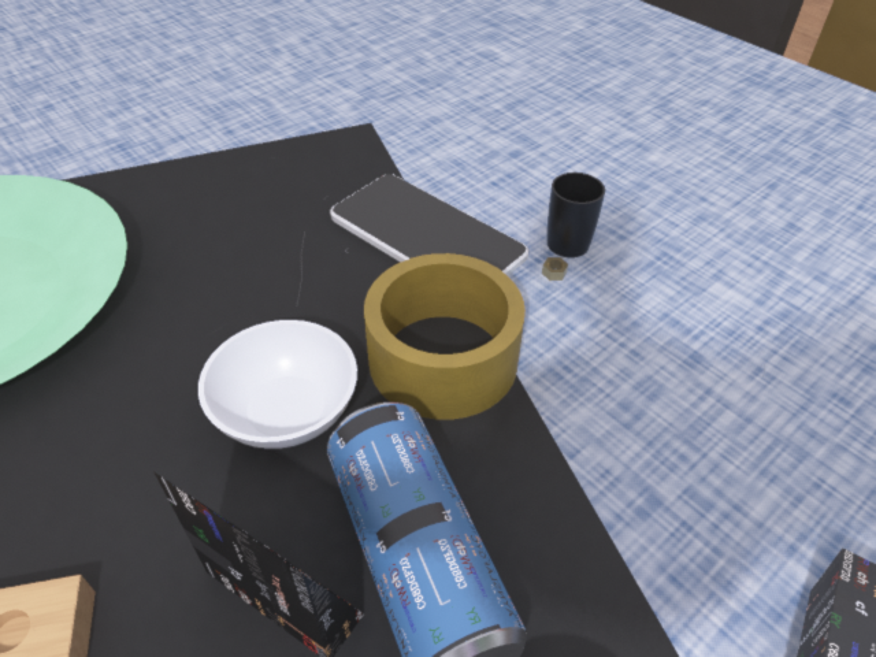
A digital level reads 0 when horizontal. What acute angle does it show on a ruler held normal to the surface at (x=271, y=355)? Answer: About 37 deg
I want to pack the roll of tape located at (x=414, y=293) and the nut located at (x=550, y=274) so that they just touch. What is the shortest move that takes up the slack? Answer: About 5.9 centimetres
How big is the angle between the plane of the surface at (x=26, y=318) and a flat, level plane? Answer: About 0 deg
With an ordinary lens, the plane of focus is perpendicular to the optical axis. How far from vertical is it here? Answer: About 47 deg
